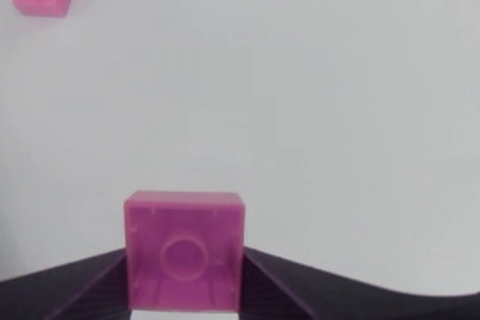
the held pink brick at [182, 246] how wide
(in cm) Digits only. 3.1
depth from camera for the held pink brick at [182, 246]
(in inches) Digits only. 3.6
